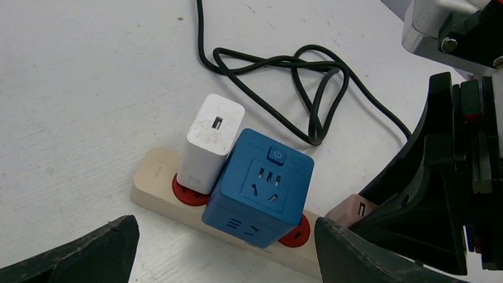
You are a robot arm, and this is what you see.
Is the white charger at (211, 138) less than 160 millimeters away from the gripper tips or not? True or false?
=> true
